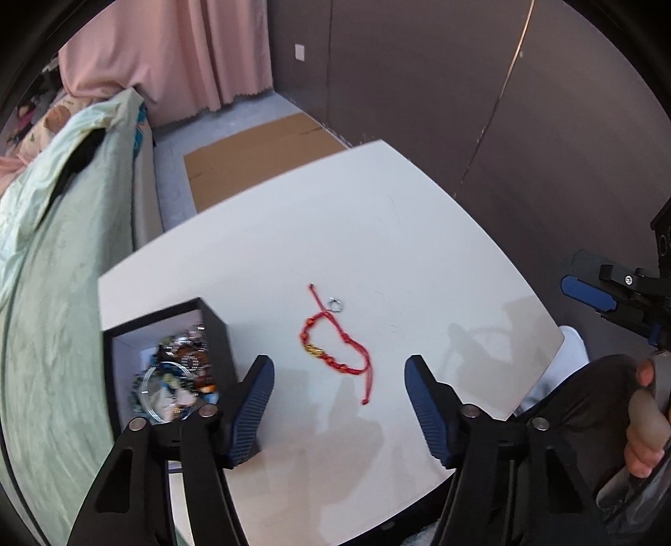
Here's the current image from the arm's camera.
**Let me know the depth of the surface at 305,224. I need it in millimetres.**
264 millimetres

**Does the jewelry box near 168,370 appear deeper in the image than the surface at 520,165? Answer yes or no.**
no

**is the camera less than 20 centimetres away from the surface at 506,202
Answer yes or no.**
no

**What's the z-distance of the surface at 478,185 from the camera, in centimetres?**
57.4 centimetres

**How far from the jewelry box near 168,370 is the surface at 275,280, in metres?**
0.126 metres

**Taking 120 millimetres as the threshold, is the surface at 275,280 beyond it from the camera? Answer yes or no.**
yes

